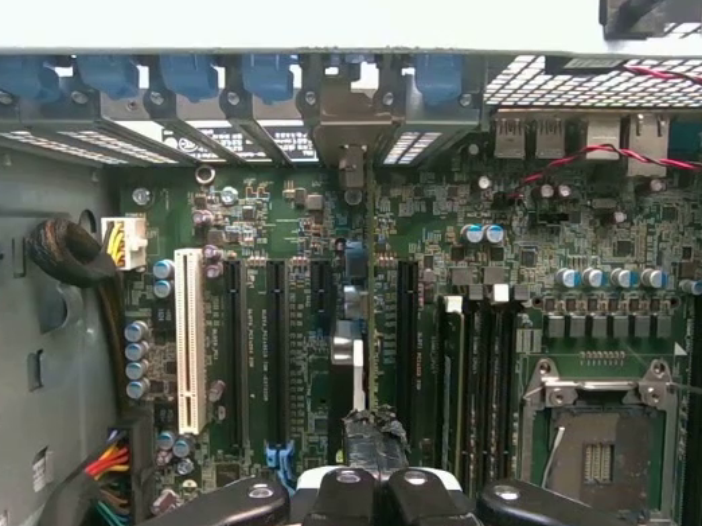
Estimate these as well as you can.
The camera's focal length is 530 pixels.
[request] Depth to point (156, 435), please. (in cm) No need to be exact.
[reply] approximately 25 centimeters
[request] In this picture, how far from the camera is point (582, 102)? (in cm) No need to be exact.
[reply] approximately 21 centimeters
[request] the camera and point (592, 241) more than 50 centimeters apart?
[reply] no
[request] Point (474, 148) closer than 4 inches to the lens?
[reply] no
